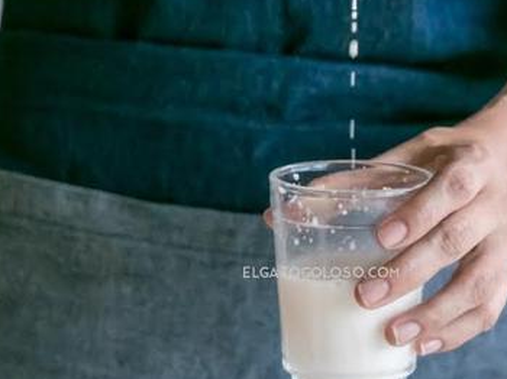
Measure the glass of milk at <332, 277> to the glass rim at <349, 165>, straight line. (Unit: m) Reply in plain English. That's roughly 0.06 m.
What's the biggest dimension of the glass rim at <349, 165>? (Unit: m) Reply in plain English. About 0.08 m, I think.
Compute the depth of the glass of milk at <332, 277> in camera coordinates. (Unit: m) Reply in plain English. It's about 1.42 m away.
